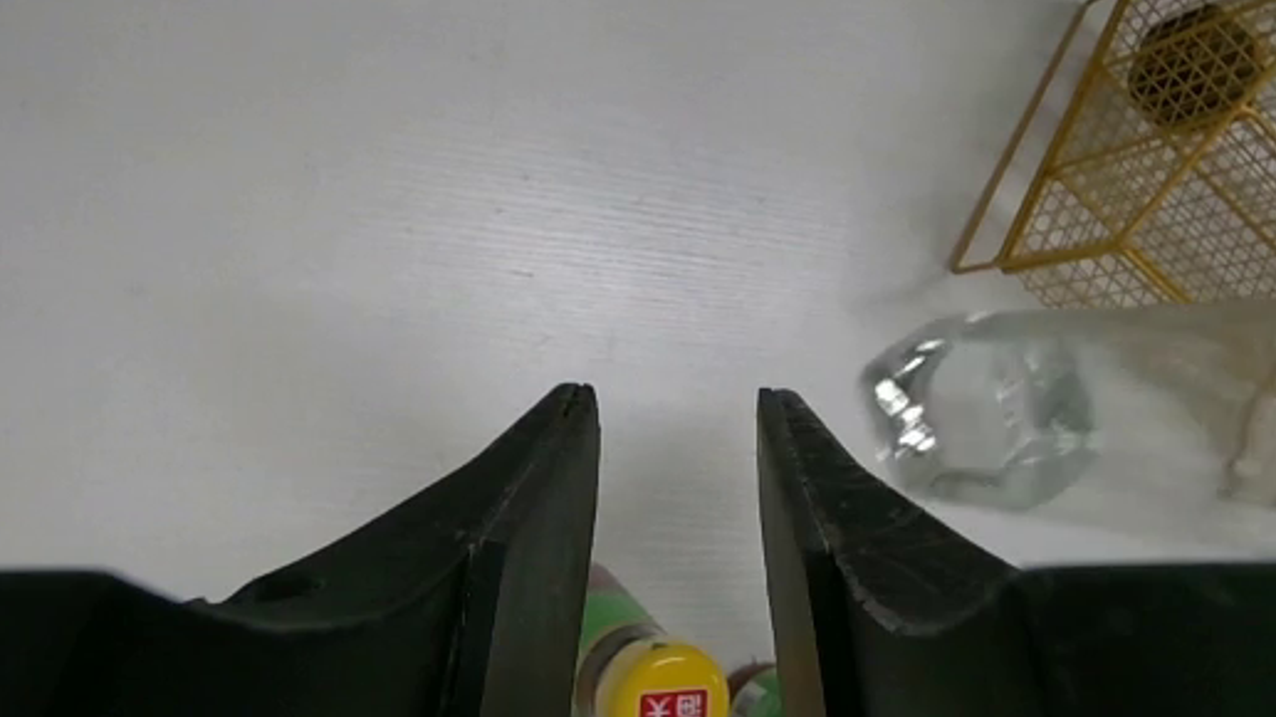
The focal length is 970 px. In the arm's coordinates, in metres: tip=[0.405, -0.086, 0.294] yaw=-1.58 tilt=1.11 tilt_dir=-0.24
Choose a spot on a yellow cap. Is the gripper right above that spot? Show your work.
Yellow cap: at (661, 691)
Where the gripper would land: (408, 447)
Error right in the image ≈ 0.038 m
Error up in the image ≈ -0.064 m
Image right, in the arm's axes = (cos(yaw), sin(yaw)) = (cos(-1.58), sin(-1.58)) = (-0.009, -1.000)
Image up, in the arm's axes = (-sin(yaw), cos(yaw)) = (1.000, -0.009)
Move = error right · image right + error up · image up = 0.038 · (-0.009, -1.000) + (-0.064) · (1.000, -0.009) = (-0.064, -0.037) m
Target = tip + move = (0.405, -0.086) + (-0.064, -0.037) = (0.341, -0.123) m
Distance to move = √((-0.064)² + (-0.037)²) = 0.074 m
Lined up (within 0.02 m)? 0.074 ≥ 0.02, so no
